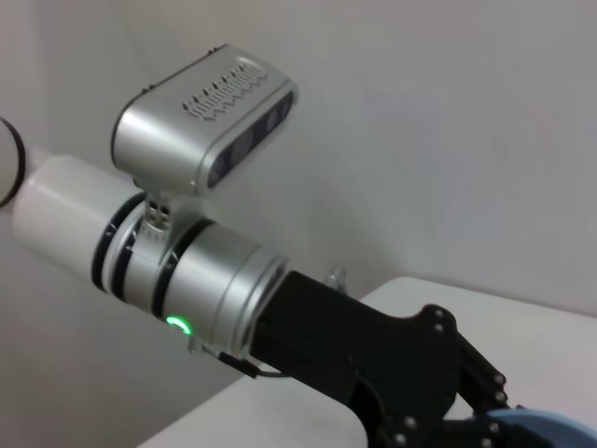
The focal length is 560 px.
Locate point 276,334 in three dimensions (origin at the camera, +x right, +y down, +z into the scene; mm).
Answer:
(-15, 57, 295)

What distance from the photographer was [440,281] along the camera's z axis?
756 millimetres

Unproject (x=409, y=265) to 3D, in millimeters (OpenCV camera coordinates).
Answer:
(147, 57, 795)

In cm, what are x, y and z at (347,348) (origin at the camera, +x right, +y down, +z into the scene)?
(2.2, 6.4, 29.1)

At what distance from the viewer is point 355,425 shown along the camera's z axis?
557 millimetres

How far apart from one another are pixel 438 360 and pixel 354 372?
0.151 feet

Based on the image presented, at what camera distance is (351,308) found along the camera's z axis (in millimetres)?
311

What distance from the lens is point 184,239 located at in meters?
0.31

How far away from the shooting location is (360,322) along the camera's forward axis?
0.30 meters

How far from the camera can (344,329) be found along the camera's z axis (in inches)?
11.82

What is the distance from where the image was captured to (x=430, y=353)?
0.970 ft

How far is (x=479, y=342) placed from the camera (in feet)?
1.95

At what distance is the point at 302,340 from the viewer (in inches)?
11.55
